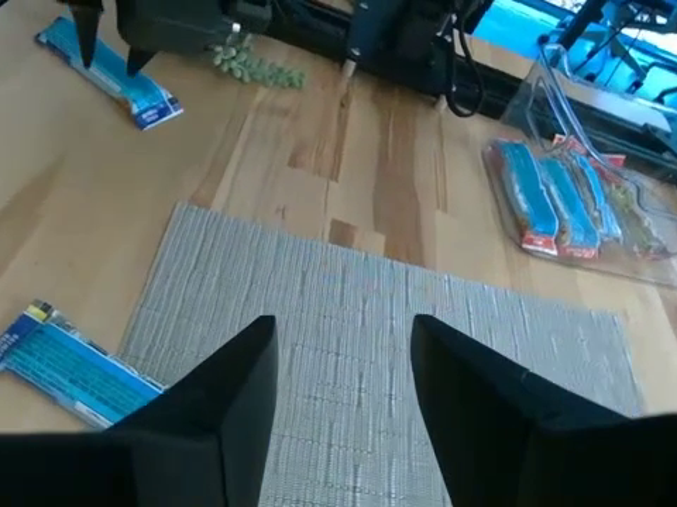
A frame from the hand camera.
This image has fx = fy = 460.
Question: camera to the point at (358,90) distance pls
Answer: 473 mm

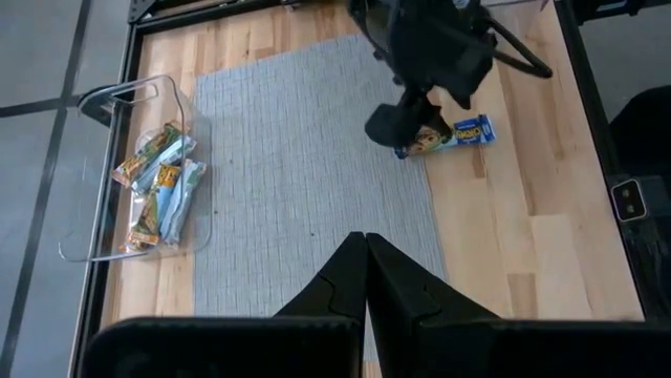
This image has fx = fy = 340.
Question: camera to the point at (222,66) distance pls
Answer: 609 mm

